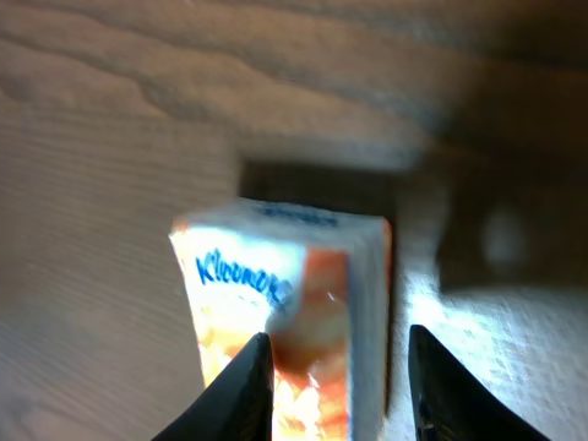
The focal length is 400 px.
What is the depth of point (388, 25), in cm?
9.0
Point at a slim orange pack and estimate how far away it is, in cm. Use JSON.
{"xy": [283, 262], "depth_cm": 8.9}
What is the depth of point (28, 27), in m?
0.142
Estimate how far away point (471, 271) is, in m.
0.100
